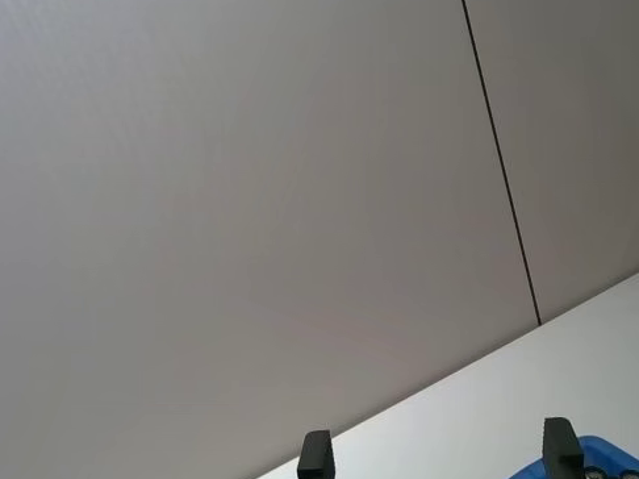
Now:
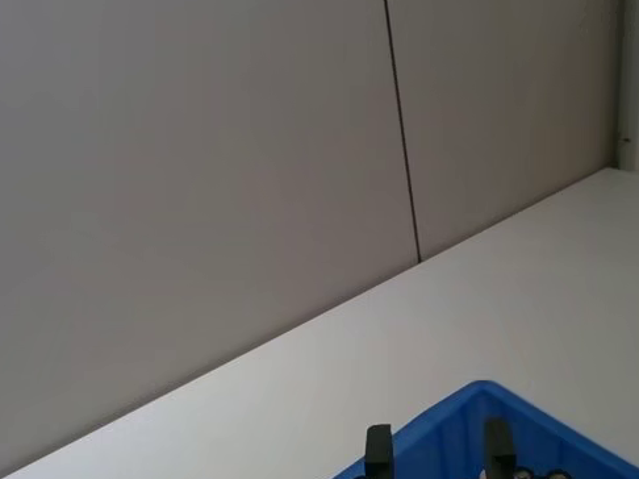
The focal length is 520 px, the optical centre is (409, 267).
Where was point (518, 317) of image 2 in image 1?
out of view
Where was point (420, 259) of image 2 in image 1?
[539, 322]
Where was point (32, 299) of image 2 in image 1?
[196, 367]
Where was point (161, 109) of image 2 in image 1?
[292, 203]
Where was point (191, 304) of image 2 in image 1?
[322, 371]
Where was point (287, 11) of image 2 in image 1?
[393, 108]
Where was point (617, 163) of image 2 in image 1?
out of view
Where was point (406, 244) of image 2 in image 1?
[525, 308]
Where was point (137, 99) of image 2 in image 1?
[273, 197]
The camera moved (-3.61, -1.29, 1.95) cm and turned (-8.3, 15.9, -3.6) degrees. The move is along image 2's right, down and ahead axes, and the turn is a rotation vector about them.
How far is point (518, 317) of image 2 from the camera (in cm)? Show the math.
Match in image 1: out of view, so can't triangulate
Depth by eye ≈ 52.4 cm
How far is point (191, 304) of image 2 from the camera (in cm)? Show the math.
Match in image 1: (322, 371)
Lens distortion: small
With the camera's turn undone = (322, 371) rotated by (8.3, -15.9, 3.6) degrees = (161, 289)
Parallax in x = 161 - 191 = -30 px
Pixels from centre = 161 - 409 = -248 px
Depth = (focal length × move right - pixels from centre × move ahead) / parallax = (520 × (-3.61) - (-248) × 1.95) / (-30) = (-1877.2 - (-483.6)) / (-30) = -1393.6 / (-30) = 46.5 cm
